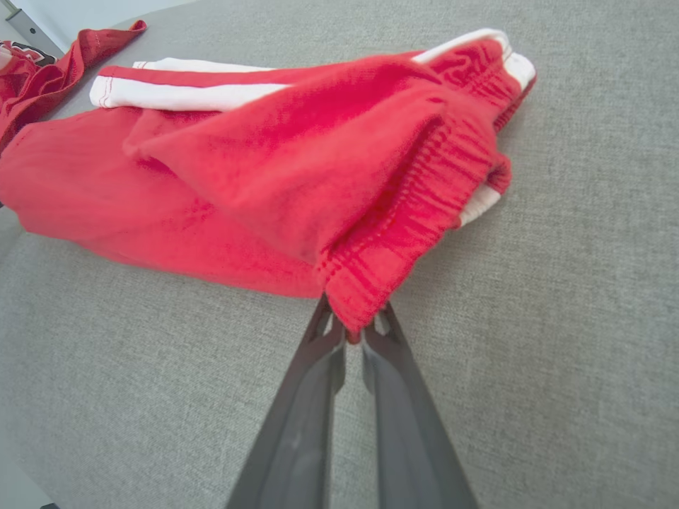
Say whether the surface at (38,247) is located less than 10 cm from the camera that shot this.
no

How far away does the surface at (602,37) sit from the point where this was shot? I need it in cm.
It's 15.1 cm away.

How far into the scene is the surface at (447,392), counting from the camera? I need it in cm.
Estimated at 10.8 cm.

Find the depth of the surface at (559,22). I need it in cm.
The camera is 16.5 cm from the surface at (559,22).

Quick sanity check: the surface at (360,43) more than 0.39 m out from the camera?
no

